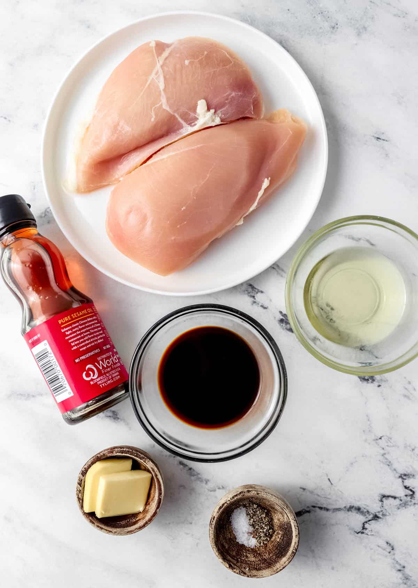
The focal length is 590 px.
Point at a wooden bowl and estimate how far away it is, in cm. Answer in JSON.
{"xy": [124, 519], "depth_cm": 44.3}
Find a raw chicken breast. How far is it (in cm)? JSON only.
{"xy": [201, 189], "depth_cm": 42.6}
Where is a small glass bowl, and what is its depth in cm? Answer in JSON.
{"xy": [189, 433], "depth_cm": 44.8}
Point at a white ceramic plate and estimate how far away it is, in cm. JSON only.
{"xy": [244, 237], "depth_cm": 45.6}
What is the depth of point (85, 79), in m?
0.457
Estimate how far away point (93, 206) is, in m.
0.459
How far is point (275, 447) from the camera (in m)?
0.461
